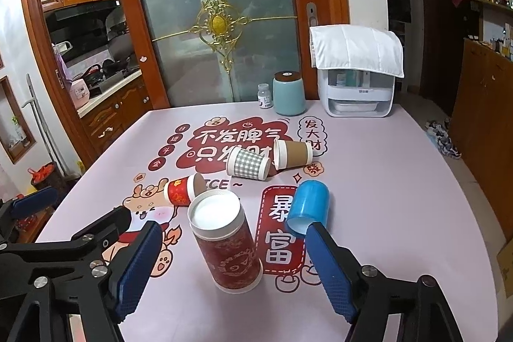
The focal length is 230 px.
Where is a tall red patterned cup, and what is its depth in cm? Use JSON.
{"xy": [218, 223], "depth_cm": 24.1}
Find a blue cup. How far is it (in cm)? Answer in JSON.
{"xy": [311, 201], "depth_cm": 37.5}
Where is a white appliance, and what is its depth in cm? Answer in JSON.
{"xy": [359, 62], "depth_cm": 53.1}
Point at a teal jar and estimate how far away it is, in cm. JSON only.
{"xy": [288, 84], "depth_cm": 67.5}
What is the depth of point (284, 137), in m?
0.651
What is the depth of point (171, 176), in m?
0.595
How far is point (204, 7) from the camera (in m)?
0.711
